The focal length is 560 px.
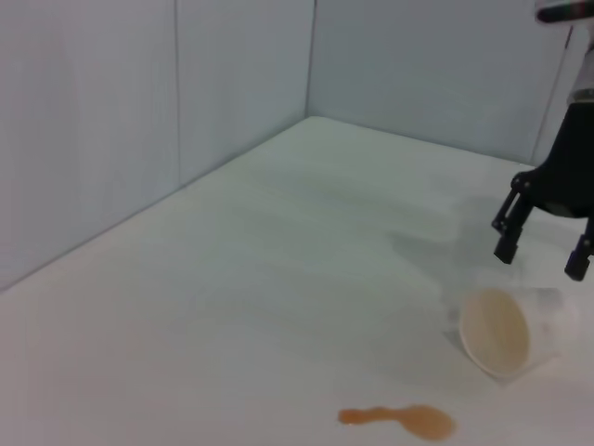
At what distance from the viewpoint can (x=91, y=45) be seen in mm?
511

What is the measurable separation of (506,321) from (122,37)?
430 millimetres

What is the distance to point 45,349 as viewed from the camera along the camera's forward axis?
445 millimetres

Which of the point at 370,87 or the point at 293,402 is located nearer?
the point at 293,402

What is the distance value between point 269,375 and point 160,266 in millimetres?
178

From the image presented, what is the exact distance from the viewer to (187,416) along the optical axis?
0.402 meters

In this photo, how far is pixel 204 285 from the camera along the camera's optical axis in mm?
538

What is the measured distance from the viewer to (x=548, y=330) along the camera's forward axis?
46.0 centimetres

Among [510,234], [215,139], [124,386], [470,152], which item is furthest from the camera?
[470,152]

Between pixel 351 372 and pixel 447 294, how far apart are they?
0.162m

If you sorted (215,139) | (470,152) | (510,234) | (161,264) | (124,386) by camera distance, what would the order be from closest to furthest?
(124,386), (510,234), (161,264), (215,139), (470,152)

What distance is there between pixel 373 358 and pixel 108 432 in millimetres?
214

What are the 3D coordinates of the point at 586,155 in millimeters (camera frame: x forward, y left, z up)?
(428, -221, 52)

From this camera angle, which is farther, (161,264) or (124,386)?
(161,264)

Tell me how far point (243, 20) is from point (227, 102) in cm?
10.5

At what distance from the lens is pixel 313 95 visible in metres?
0.994

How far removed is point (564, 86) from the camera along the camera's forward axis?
2.727 feet

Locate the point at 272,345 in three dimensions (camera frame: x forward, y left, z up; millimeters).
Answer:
(475, 15, -101)

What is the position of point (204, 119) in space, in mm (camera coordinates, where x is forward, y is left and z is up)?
(713, 108, 134)

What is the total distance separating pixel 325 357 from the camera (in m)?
0.468

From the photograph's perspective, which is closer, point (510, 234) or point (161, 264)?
point (510, 234)

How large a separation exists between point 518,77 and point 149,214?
1.899 feet

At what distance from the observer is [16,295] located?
499mm
